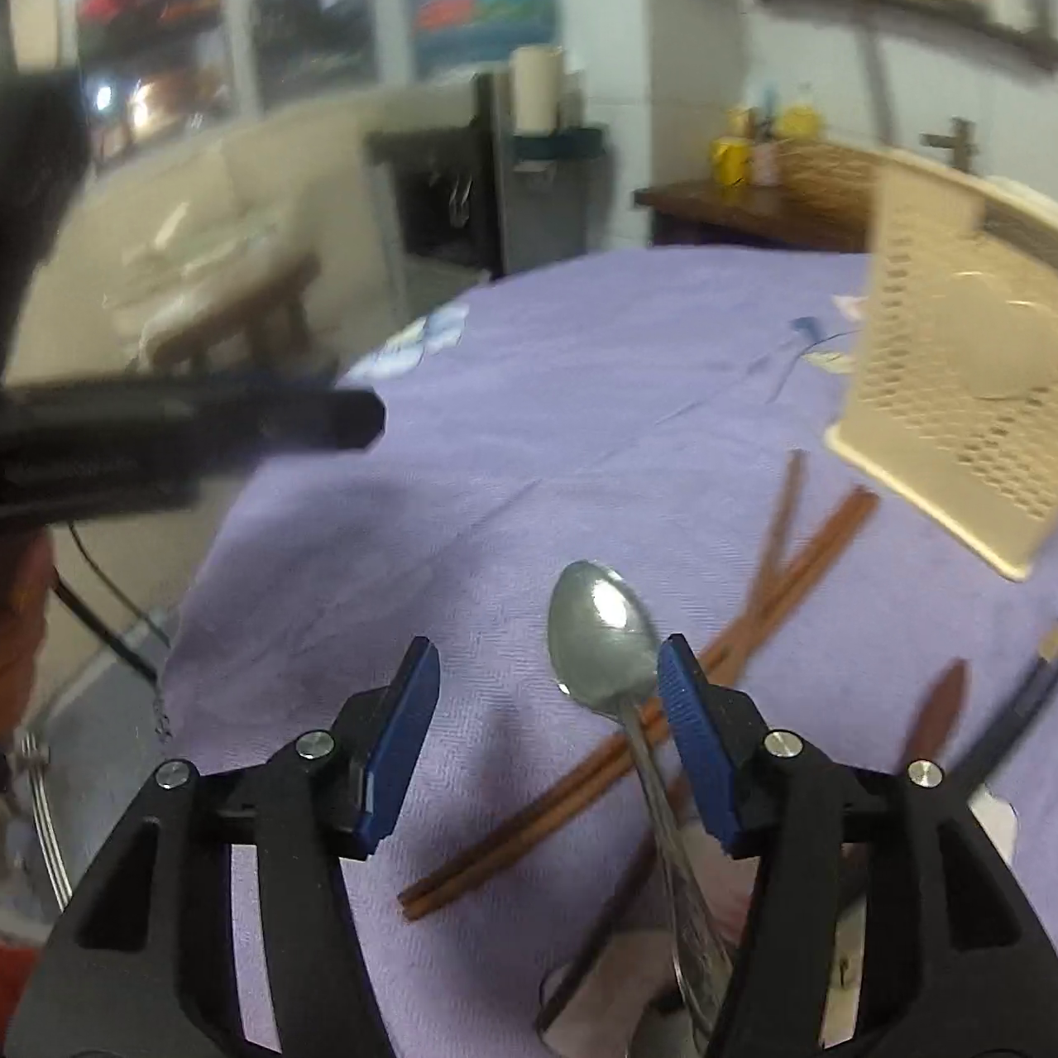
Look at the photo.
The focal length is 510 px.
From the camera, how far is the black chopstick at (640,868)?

12 centimetres

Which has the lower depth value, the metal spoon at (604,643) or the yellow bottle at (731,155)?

The metal spoon

